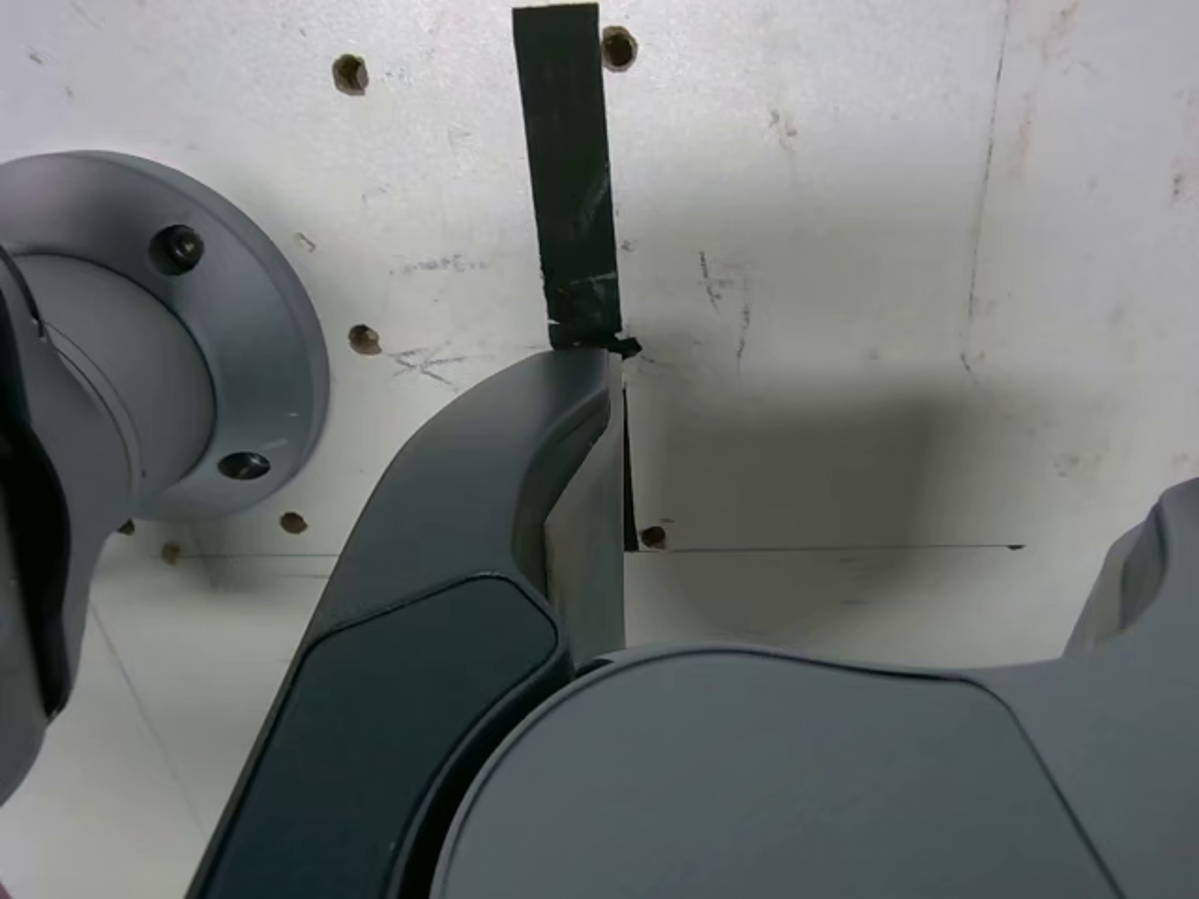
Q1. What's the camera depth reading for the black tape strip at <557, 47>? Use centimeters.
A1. 16.8 centimeters

